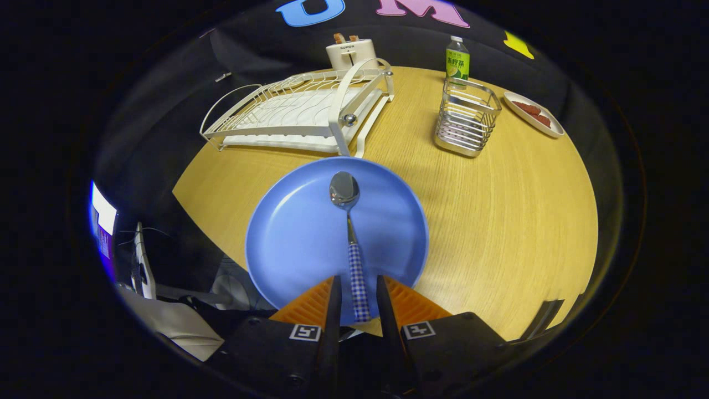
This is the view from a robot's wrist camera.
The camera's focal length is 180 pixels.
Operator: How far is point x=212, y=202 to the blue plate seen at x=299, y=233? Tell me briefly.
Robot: Somewhere around 0.226 metres.
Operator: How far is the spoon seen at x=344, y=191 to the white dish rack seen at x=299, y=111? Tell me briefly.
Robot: Somewhere around 0.284 metres.
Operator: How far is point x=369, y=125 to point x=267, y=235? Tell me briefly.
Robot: Somewhere around 0.215 metres.
